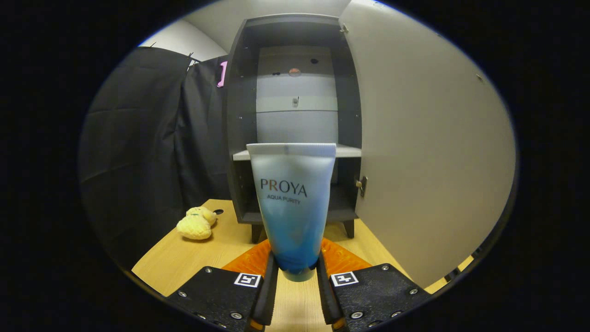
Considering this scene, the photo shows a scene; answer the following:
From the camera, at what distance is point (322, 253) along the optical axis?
0.107 metres

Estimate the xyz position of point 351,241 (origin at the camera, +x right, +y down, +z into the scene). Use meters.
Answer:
(0.174, 0.263, 0.430)

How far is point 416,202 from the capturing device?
0.179 m

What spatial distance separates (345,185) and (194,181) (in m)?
0.885

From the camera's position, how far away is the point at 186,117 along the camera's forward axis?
28.76 inches

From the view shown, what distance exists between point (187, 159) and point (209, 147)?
0.609ft

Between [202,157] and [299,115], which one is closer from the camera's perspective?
[299,115]

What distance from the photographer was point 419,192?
0.574 ft

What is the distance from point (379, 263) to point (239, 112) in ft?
2.081

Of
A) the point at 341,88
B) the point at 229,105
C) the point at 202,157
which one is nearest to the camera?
the point at 229,105

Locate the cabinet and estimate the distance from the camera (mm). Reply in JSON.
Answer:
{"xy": [295, 120], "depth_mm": 578}

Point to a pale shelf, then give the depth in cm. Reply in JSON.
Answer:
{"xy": [348, 151], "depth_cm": 34.8}

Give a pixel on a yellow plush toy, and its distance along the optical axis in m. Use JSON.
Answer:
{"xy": [196, 223], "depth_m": 0.393}

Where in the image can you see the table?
[184, 265]

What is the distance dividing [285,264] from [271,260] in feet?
0.038

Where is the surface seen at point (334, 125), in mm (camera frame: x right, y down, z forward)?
(148, -224, 590)

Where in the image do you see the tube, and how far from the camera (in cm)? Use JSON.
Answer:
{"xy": [295, 207], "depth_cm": 7.6}

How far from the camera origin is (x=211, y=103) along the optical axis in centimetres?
75.6

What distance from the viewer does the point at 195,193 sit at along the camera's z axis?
0.811 meters

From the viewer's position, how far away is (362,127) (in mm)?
340

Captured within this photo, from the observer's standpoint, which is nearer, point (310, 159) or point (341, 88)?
point (310, 159)

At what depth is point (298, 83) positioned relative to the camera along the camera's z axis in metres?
0.540
